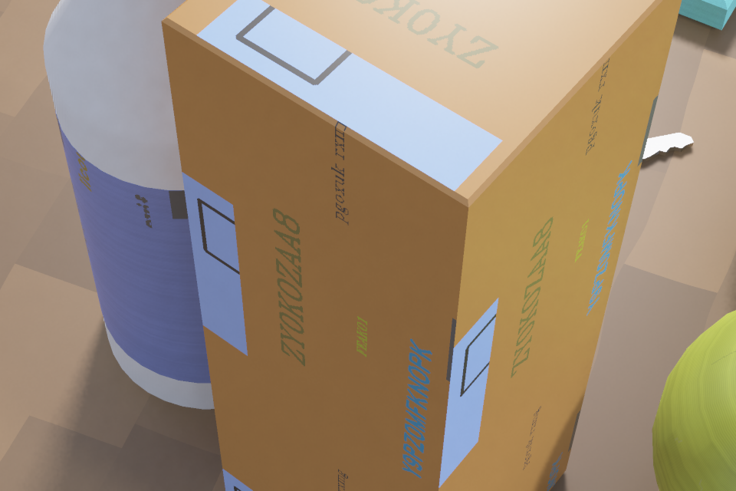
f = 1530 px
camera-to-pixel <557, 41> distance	11 inches
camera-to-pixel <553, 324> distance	13 inches
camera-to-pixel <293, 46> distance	11 inches
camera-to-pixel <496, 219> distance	10 inches
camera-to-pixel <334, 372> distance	13 inches
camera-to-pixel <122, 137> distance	14 inches
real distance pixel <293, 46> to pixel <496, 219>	2 inches
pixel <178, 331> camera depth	17 inches
